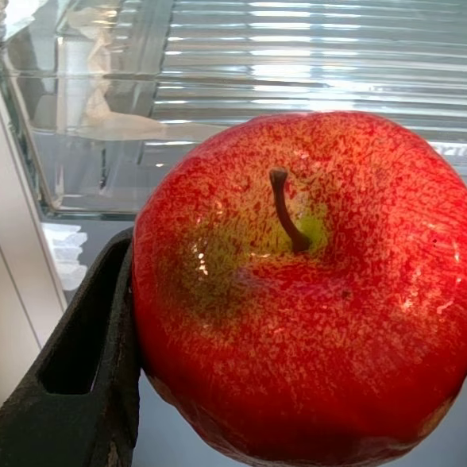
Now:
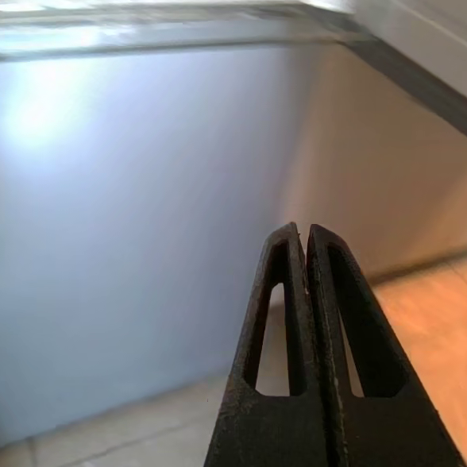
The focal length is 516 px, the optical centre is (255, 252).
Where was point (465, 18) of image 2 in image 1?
out of view
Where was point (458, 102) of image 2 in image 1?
out of view
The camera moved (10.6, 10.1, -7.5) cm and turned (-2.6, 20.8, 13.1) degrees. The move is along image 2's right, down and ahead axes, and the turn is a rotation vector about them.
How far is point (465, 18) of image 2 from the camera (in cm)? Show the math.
In image 1: out of view, so can't triangulate
Estimated depth ≈ 40.4 cm
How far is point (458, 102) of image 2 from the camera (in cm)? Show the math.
In image 1: out of view, so can't triangulate
Estimated depth ≈ 43.2 cm
